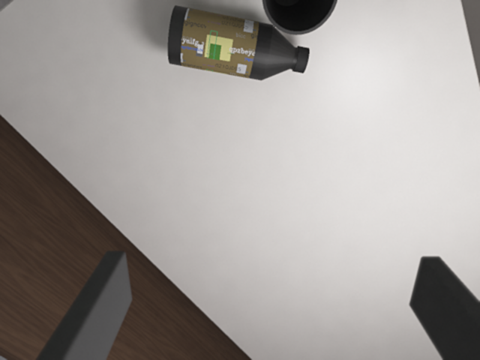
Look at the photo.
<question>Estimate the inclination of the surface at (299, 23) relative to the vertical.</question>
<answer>5°</answer>
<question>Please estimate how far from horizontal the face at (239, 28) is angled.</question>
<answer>50°</answer>
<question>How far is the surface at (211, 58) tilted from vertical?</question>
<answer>72°</answer>
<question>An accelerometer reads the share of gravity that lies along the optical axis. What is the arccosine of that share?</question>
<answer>33°</answer>
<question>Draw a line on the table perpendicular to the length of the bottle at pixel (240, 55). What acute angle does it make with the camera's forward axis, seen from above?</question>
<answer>10°</answer>
